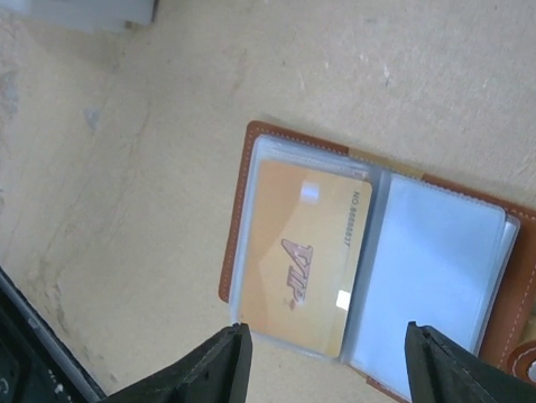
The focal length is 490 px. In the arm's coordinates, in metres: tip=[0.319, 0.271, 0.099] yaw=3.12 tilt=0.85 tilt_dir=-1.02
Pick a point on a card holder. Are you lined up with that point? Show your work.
Card holder: pixel (523, 231)
Where the gripper would land, going straight down: (415, 272)
Offset right in the image ≈ 0.043 m
Offset up in the image ≈ 0.020 m
Image right, in the arm's axes = (cos(yaw), sin(yaw)) = (cos(3.12), sin(3.12)) = (-1.000, 0.022)
Image up, in the arm's axes = (-sin(yaw), cos(yaw)) = (-0.022, -1.000)
Move = offset right × image right + offset up × image up = 0.043 × (-1.000, 0.022) + 0.020 × (-0.022, -1.000) = (-0.043, -0.019) m
New position = tip + move = (0.319, 0.271) + (-0.043, -0.019) = (0.276, 0.252) m
Length of the move = √((-0.043)² + (-0.019)²) = 0.047 m
Lined up (within 0.02 m)? 0.047 ≥ 0.02, so no
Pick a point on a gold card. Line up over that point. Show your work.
Gold card: pixel (311, 203)
Where the gripper would land, going straight down: (415, 272)
Offset right in the image ≈ -0.047 m
Offset up in the image ≈ 0.028 m
Image right, in the arm's axes = (cos(yaw), sin(yaw)) = (cos(3.12), sin(3.12)) = (-1.000, 0.022)
Image up, in the arm's axes = (-sin(yaw), cos(yaw)) = (-0.022, -1.000)
Move = offset right × image right + offset up × image up = -0.047 × (-1.000, 0.022) + 0.028 × (-0.022, -1.000) = (0.046, -0.029) m
New position = tip + move = (0.319, 0.271) + (0.046, -0.029) = (0.365, 0.242) m
Length of the move = √(0.046² + (-0.029)²) = 0.054 m
Lined up already (within 0.02 m)? 0.054 ≥ 0.02, so no
